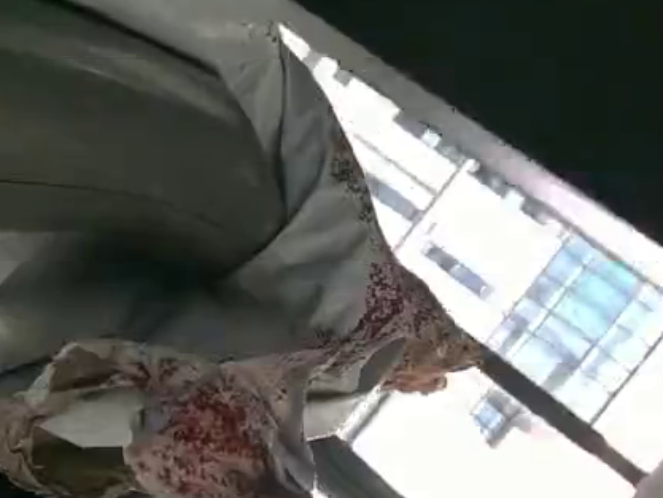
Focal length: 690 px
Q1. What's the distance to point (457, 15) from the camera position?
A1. 0.207 m.

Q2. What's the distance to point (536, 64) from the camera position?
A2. 0.204 m.

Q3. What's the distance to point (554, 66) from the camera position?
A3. 0.203 m.

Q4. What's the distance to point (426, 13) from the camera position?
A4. 0.209 m.

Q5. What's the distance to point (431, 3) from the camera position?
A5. 0.208 m.

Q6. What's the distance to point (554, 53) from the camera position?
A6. 0.203 m.

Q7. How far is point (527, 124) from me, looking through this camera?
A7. 0.205 m.

